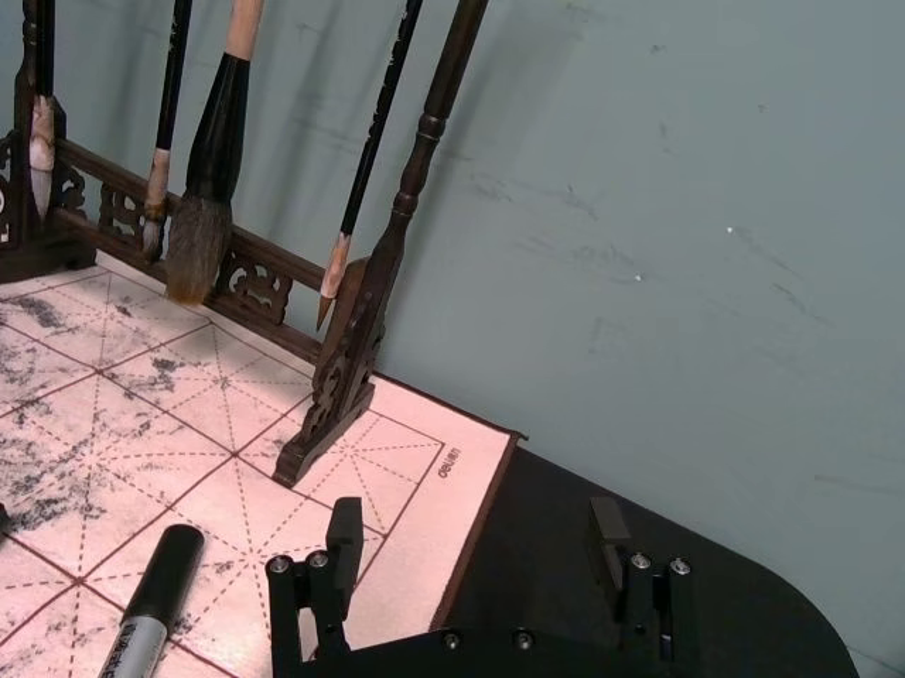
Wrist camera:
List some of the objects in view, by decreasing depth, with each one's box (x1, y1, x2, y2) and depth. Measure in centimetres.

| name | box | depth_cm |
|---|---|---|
| dark wooden brush stand | [0, 0, 488, 487] | 33.8 |
| calligraphy brush | [28, 0, 55, 220] | 33.4 |
| calligraphy brush | [143, 0, 192, 261] | 32.4 |
| white calligraphy practice mat | [0, 254, 515, 678] | 31.9 |
| calligraphy brush | [165, 0, 263, 305] | 30.5 |
| black and gray marker | [99, 524, 204, 678] | 21.6 |

